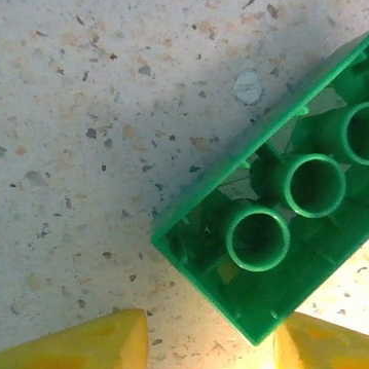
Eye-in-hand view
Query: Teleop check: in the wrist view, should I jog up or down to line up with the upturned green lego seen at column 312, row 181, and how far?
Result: up: 0.035 meters
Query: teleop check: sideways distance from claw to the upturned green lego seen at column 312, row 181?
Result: right: 0.022 meters
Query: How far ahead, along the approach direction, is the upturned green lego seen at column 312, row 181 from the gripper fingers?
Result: approximately 0.010 meters
